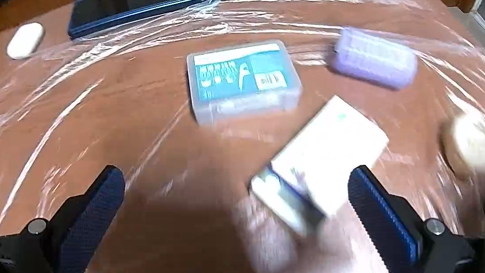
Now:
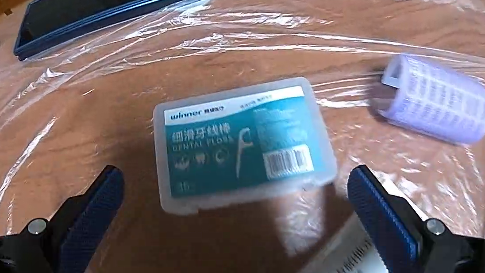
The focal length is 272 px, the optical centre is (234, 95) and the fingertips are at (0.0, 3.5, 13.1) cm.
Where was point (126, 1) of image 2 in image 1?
[157, 1]
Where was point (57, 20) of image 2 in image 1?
[104, 11]
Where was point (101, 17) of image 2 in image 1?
[139, 12]
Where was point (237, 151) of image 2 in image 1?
[239, 76]
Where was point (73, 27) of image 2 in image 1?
[118, 17]
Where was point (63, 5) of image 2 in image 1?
[108, 1]
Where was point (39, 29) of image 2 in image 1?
[89, 17]
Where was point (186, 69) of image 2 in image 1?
[203, 44]
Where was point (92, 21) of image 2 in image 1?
[132, 14]
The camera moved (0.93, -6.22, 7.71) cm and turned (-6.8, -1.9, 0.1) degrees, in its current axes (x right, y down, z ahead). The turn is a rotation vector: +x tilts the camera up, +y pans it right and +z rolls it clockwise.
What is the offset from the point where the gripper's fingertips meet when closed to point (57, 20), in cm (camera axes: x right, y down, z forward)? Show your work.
Same point in image 1: (104, 11)
Lens distortion: too large to triangulate
Estimated depth ≈ 18.4 cm
Right of the camera ≈ -14.6 cm
Down from the camera ≈ -6.2 cm
Offset = (right, down, depth) − fingertips = (-14.6, -6.2, 18.4) − (0.0, 3.5, 13.1) = (-14.6, -9.7, 5.3) cm
Would closing now pinch that exact spot? no
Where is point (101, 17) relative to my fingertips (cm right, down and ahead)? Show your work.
Same point in image 1: (139, 12)
Lens distortion: too large to triangulate
Estimated depth ≈ 18.2 cm
Right of the camera ≈ -10.1 cm
Down from the camera ≈ -5.9 cm
Offset = (right, down, depth) − fingertips = (-10.1, -5.9, 18.2) − (0.0, 3.5, 13.1) = (-10.1, -9.4, 5.1) cm
Would closing now pinch that exact spot? no
